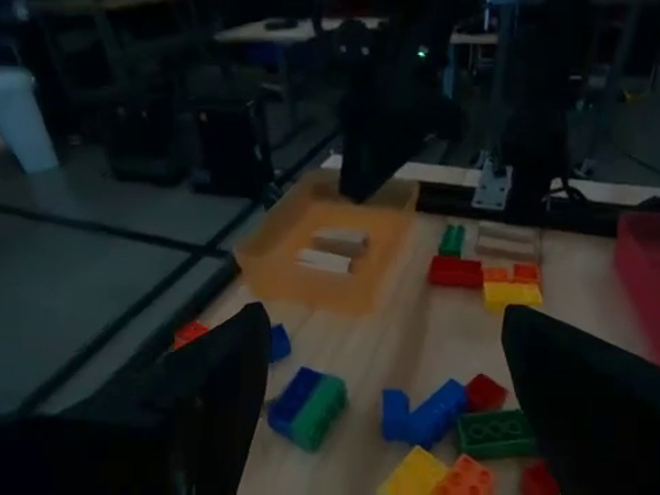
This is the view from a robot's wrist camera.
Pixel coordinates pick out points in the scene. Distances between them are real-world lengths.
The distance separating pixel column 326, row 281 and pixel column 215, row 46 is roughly 142.3 in.
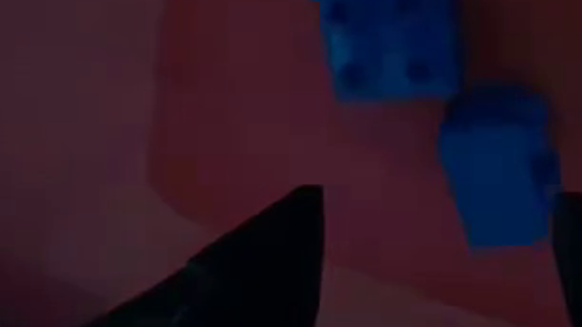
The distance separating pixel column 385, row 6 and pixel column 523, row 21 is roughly 1.6 in.
